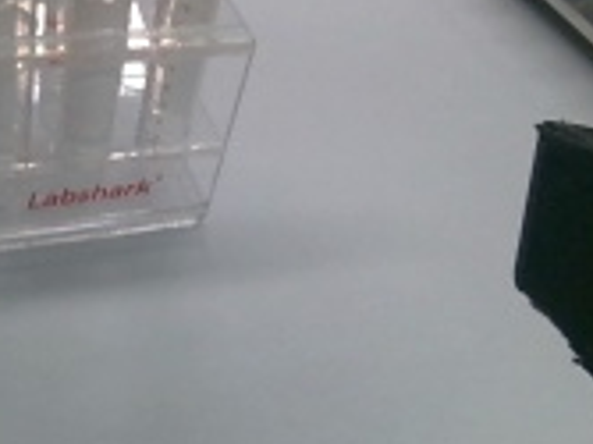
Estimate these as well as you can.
Q: Please tell me the depth of the rack at 79,154 as seen from the camera. Round it.
A: That's 21 centimetres.
Q: What's the depth to the point at 310,399? Round it.
A: Estimated at 22 centimetres.
Q: Guess how far the point at 147,175 is from the lens. Round it.
A: Close to 22 centimetres.
Q: The rack at 79,154 from the point at 310,399, distance? Round it.
A: Around 9 centimetres, point to point.
Q: Quick one: depth of the point at 122,218? Round it.
A: Depth: 23 centimetres.
Q: Give an estimate of the distance between the point at 147,175 and the point at 62,307. Round it.
A: Estimated: 4 centimetres.
Q: I'd like the distance from the camera to the point at 555,424. Round it.
A: 23 centimetres from the camera.
